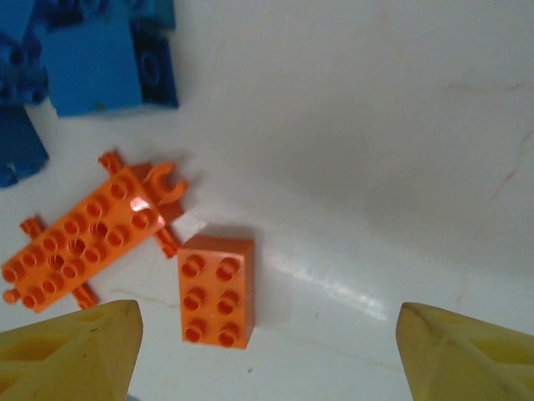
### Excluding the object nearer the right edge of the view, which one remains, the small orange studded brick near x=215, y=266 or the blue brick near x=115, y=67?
the blue brick

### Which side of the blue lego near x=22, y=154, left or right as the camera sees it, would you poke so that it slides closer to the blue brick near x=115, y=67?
left

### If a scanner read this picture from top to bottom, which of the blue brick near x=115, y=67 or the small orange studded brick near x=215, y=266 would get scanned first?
the blue brick

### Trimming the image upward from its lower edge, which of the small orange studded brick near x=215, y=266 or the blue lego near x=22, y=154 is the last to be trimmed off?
the blue lego

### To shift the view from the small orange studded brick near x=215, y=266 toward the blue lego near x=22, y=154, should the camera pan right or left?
left

